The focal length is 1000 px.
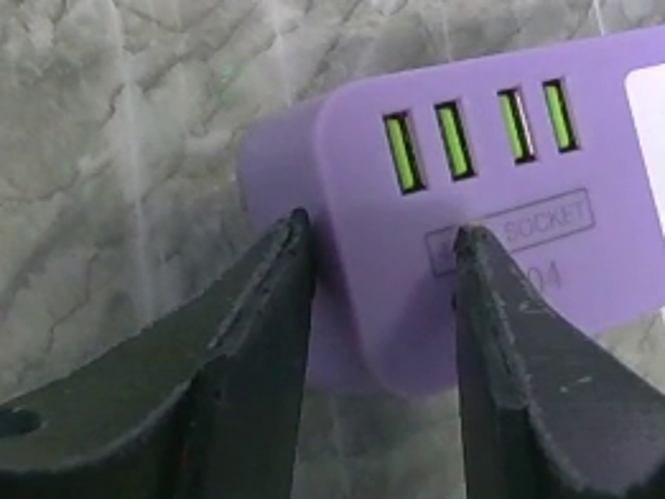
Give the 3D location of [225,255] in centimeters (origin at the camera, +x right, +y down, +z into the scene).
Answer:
(-1.8, 0.1, 17.0)

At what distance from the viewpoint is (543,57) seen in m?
0.164

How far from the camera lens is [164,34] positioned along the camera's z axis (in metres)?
0.168

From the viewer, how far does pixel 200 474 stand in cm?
7.9

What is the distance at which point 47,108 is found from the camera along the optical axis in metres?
0.159

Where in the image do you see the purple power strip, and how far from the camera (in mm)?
[592,248], 163 mm

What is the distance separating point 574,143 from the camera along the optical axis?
0.165 m

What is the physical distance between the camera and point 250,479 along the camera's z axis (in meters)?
0.102

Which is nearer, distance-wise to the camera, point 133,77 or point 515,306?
point 515,306

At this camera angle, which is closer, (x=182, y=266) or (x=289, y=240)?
(x=289, y=240)

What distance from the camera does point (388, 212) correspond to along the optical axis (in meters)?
0.148

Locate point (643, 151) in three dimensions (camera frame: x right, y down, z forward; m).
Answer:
(0.054, -0.017, 0.170)

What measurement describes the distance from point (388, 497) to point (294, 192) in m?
0.060

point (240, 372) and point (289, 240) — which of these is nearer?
point (240, 372)

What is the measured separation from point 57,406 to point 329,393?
0.096 m

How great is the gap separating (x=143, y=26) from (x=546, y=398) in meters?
0.108

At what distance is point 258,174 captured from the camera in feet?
0.536
